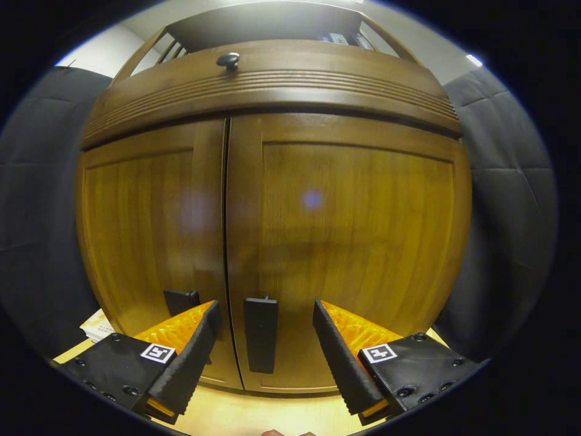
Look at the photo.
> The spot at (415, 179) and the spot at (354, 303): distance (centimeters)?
approx. 16.0 cm
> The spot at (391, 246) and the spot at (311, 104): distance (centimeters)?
approx. 17.7 cm
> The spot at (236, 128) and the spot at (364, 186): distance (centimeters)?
approx. 13.6 cm
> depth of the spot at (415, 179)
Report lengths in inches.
approx. 6.5 in
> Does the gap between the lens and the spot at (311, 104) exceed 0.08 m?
yes
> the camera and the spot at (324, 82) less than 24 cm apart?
yes
